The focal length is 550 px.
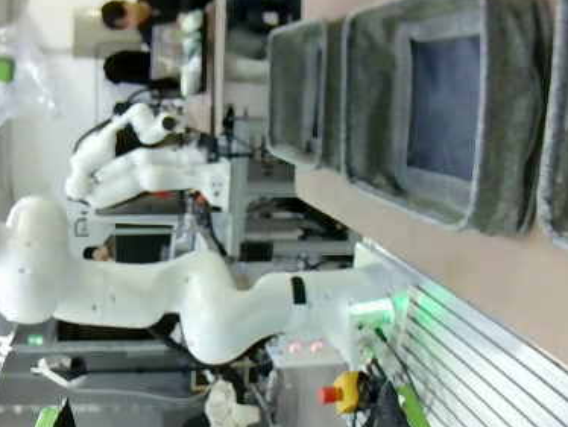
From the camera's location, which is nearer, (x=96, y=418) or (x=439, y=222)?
(x=439, y=222)

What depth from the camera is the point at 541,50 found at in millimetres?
443

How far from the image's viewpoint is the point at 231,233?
8.076ft

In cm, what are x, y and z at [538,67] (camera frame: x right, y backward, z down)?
(22.6, -44.4, -13.0)

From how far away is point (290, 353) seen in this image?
2.844 meters

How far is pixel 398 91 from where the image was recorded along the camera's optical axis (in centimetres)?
69.9

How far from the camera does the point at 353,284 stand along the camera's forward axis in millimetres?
1023

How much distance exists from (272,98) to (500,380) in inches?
25.15

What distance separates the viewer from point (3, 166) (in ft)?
17.455

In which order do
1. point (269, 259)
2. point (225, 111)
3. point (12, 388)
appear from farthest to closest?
1. point (12, 388)
2. point (269, 259)
3. point (225, 111)

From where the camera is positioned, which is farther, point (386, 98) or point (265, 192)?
point (265, 192)

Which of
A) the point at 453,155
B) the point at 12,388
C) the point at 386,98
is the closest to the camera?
the point at 453,155

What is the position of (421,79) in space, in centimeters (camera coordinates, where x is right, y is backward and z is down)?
(17.0, -65.6, -16.4)

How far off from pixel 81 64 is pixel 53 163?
3.633ft

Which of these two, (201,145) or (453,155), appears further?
(201,145)

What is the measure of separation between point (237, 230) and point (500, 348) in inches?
71.87

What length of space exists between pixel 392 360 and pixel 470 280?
44.6 cm

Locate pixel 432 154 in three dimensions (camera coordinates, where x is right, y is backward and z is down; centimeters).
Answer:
(17.6, -64.3, -7.1)

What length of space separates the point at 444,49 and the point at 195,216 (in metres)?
2.530

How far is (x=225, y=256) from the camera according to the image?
257.6cm

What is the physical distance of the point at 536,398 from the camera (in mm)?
628

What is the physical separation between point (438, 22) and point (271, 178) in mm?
2126

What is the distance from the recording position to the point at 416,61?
0.664 m
